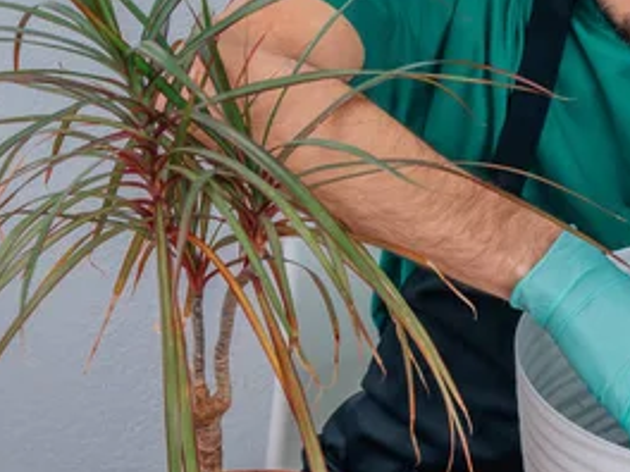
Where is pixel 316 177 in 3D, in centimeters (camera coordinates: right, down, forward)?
(0, -5, 122)

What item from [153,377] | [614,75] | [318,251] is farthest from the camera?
[153,377]

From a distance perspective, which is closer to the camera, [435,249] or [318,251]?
[318,251]

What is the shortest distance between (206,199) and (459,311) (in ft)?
2.11

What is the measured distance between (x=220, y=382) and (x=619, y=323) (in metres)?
0.28

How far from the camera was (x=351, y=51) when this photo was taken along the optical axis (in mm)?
1290

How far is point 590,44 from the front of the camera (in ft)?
4.52

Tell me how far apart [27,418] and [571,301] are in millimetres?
1221

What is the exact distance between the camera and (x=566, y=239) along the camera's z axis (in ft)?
3.59

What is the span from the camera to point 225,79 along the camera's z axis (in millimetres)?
872

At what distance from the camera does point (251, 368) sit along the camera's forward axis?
203cm

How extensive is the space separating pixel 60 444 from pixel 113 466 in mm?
78

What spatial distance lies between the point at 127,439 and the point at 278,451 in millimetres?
723

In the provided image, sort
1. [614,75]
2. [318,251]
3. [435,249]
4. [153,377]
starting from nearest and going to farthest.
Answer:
1. [318,251]
2. [435,249]
3. [614,75]
4. [153,377]

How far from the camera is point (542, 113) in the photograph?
1.37 meters

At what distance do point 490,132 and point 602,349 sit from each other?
43 cm

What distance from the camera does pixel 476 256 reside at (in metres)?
1.11

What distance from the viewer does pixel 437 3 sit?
137 cm

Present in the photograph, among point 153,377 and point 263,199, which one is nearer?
point 263,199

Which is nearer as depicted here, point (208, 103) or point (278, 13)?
point (208, 103)

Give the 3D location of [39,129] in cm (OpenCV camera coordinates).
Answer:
(-15, -6, 81)

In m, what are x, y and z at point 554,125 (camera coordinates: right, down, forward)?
(0.23, -0.10, 1.40)

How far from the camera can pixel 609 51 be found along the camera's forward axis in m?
1.37
